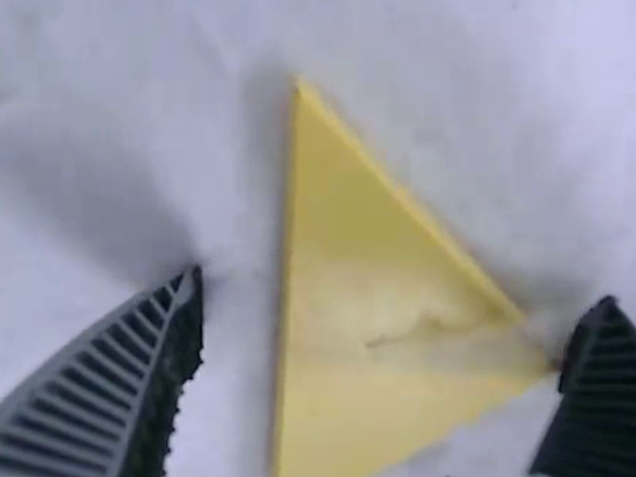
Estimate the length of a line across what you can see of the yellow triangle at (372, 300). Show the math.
Physical span ≈ 4.2 cm
Edge pixels: (283, 295), (516, 308)
Apparent span = √((516 − 283)² + (308 − 295)²) = 233 px
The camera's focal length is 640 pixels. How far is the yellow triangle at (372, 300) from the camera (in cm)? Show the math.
Distance = focal length × physical span / apparent span = 640 × 4.2 / 233 = 11.5 cm
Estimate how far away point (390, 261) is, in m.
0.11
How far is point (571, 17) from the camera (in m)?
0.09
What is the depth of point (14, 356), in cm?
13.3
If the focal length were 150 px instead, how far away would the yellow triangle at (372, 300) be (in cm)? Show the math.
Distance = focal length × physical span / apparent span = 150 × 4.2 / 233 = 2.7 cm
